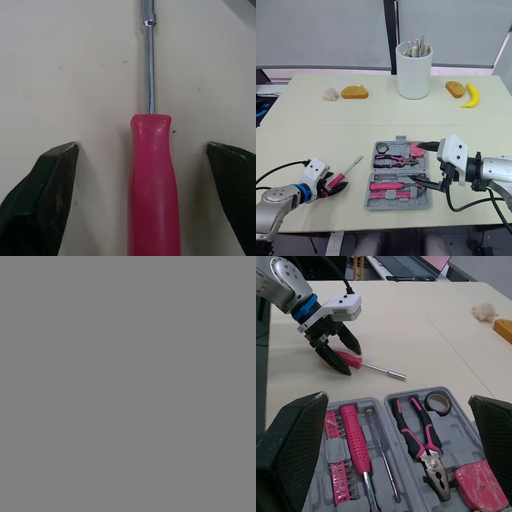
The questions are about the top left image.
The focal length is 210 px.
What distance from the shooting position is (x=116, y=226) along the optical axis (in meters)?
0.095

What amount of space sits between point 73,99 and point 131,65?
1.48 inches

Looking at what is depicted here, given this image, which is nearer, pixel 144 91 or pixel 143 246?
pixel 143 246

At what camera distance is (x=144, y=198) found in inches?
3.23

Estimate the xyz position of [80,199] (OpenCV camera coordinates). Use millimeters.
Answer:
(-23, 34, 99)

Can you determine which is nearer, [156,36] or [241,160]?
[241,160]

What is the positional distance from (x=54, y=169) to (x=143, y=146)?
3.8cm

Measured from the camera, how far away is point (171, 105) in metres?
0.112

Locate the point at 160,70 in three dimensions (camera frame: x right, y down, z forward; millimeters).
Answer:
(18, -32, 117)

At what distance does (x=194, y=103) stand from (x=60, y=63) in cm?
7.8

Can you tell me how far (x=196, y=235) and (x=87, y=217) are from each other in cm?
5.0

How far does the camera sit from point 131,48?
12.1cm

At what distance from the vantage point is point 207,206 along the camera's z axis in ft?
0.319

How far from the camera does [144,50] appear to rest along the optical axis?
117 mm

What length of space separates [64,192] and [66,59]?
0.256 feet

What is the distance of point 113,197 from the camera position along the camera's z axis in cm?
9.9

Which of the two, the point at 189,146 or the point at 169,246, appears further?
the point at 189,146

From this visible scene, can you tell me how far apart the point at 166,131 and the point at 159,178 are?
2.0cm

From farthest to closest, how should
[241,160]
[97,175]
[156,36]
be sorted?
1. [156,36]
2. [97,175]
3. [241,160]

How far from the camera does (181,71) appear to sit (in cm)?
11.7

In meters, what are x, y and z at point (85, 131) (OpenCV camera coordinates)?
(-0.022, 0.002, 0.108)

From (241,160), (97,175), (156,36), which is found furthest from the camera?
(156,36)

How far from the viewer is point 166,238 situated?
0.077m
